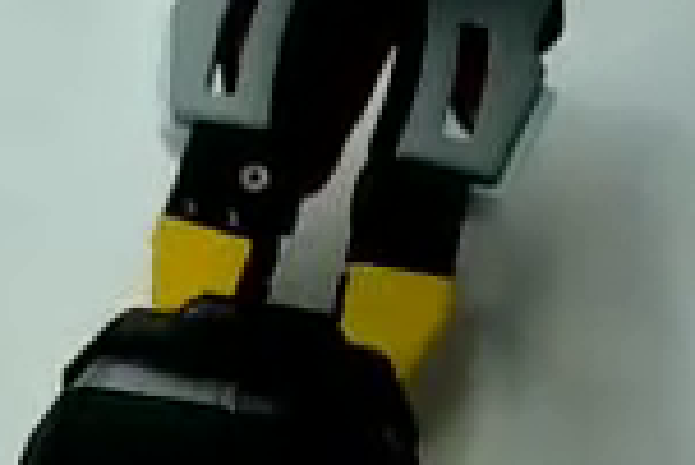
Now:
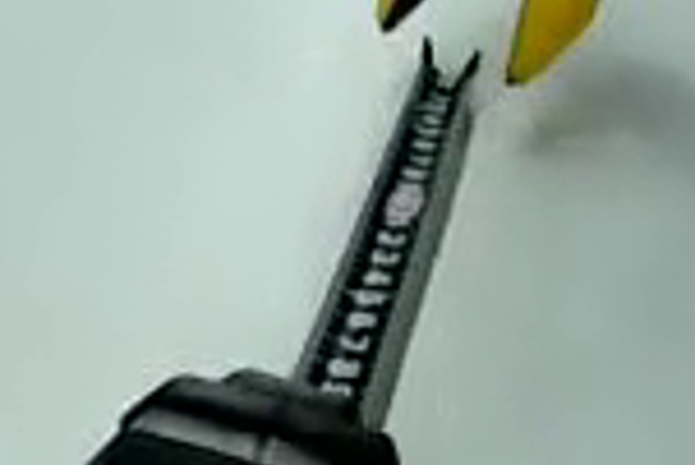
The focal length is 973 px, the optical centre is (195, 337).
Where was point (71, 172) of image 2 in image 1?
out of view
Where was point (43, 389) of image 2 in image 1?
out of view
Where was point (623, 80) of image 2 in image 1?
hidden
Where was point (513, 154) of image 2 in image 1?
hidden
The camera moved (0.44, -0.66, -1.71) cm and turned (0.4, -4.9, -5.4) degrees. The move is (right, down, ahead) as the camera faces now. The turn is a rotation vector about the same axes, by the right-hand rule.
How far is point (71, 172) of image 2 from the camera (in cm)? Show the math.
Match in image 1: out of view, so can't triangulate
Depth by eye ≈ 32.2 cm
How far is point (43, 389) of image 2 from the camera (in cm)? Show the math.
Match in image 1: out of view, so can't triangulate
Depth by eye ≈ 24.5 cm
